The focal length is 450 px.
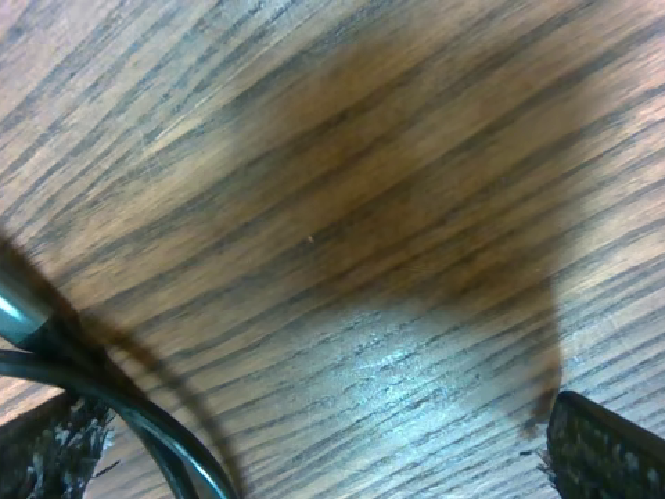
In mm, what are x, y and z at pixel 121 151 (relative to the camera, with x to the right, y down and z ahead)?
(-39, -18, 82)

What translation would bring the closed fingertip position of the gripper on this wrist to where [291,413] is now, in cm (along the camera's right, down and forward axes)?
(-0.9, 0.3, 0.7)

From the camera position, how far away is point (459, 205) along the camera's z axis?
0.083m

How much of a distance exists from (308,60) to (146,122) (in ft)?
0.102

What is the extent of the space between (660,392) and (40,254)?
0.133 m

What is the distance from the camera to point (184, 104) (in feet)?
0.257

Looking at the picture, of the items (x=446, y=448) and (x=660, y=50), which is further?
(x=446, y=448)

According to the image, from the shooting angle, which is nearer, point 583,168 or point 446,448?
point 583,168

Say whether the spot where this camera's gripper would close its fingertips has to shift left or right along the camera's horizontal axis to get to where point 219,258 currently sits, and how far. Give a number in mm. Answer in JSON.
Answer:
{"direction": "left", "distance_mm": 22}

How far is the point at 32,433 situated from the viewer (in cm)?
7.1

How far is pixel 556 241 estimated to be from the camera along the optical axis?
8.4 cm

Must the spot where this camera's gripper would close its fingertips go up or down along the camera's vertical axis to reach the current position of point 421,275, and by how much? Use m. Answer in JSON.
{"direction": "up", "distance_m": 0.029}

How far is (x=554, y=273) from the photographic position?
87mm

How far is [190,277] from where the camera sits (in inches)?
3.58

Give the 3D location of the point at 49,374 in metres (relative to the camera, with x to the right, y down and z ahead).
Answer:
(-0.060, 0.026, 0.094)

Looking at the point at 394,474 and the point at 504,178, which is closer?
the point at 504,178

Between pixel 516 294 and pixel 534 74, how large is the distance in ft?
0.134

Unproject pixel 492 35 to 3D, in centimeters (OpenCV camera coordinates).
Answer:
(2.6, -3.5, 7.2)

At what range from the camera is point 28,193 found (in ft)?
0.282

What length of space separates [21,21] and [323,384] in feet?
0.289

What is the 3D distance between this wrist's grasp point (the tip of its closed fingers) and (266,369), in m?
0.017

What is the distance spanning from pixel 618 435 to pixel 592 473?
0.012 metres

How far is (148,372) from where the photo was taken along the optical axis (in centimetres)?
10.0

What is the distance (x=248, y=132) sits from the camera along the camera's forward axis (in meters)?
0.080

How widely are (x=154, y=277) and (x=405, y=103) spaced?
59 mm
